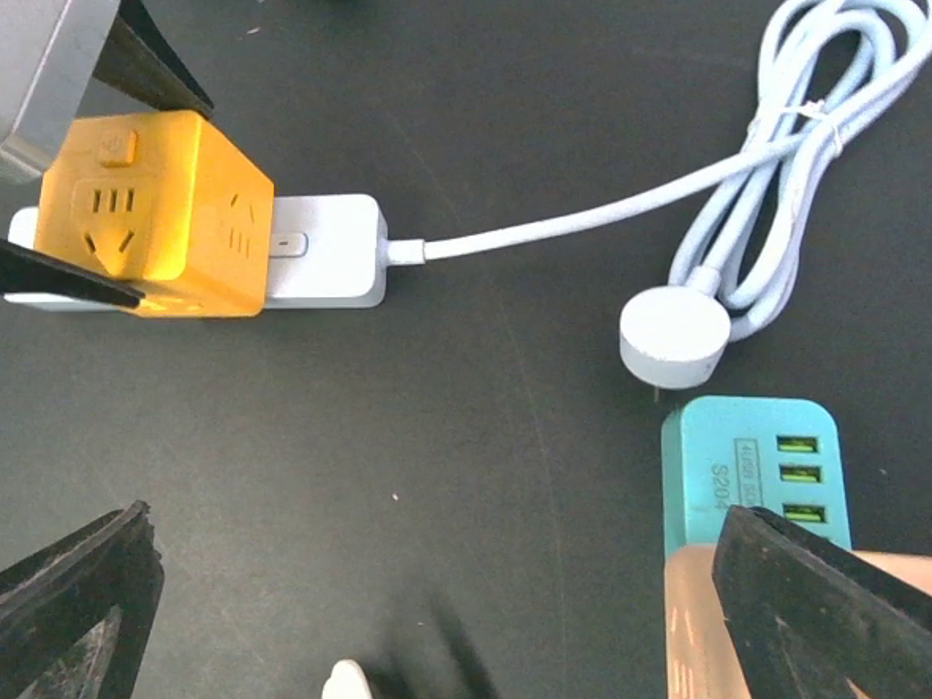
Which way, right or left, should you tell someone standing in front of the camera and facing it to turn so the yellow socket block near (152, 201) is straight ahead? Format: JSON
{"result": "right"}
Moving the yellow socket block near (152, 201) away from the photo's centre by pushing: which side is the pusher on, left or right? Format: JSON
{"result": "right"}
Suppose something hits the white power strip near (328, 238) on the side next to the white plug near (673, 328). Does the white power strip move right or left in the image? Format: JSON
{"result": "left"}
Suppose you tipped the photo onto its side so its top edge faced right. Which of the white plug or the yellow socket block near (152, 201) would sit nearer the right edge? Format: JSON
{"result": "the yellow socket block"}
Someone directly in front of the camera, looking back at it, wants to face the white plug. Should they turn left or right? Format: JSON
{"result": "left"}
